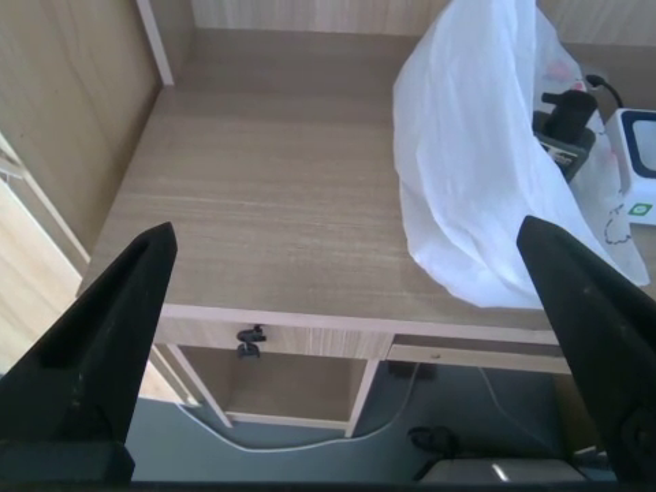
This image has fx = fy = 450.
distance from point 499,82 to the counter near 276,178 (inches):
9.6
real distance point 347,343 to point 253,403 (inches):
19.8
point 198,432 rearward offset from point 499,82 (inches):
25.2
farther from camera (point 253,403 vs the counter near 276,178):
point 253,403
